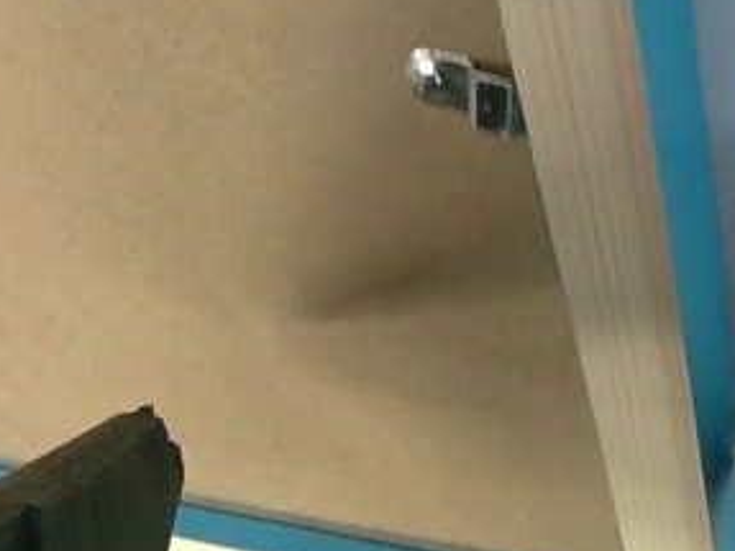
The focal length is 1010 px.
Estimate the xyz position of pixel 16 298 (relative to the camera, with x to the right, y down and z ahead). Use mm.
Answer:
(-69, 5, 211)

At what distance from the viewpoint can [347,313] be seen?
0.166 meters

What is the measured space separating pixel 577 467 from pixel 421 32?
7.7 cm

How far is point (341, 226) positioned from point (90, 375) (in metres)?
0.085

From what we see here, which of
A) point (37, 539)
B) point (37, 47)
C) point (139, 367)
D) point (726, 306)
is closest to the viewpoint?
point (37, 539)

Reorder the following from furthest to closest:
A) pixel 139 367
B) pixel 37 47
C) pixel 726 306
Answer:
1. pixel 139 367
2. pixel 37 47
3. pixel 726 306

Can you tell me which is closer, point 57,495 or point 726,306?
point 57,495

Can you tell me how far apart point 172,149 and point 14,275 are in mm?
61

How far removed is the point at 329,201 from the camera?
6.01 inches

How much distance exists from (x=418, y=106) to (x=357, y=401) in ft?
0.209

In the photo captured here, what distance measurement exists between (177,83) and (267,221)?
0.081 feet

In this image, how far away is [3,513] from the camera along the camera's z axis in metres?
0.105

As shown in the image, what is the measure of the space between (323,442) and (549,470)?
0.150 feet

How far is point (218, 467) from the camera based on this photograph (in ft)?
0.702

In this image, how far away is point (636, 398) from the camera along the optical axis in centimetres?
13.0

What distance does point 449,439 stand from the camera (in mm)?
174

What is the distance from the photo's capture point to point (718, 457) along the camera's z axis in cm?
13.9

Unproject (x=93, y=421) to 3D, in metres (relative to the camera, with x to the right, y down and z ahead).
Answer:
(-0.058, 0.032, 0.226)

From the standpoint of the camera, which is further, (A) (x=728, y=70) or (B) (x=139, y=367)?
(B) (x=139, y=367)

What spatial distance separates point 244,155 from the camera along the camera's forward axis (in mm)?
156

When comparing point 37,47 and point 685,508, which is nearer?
point 685,508

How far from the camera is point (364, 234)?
0.154 metres

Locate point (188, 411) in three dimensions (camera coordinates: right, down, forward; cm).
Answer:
(-3.5, 2.7, 20.6)
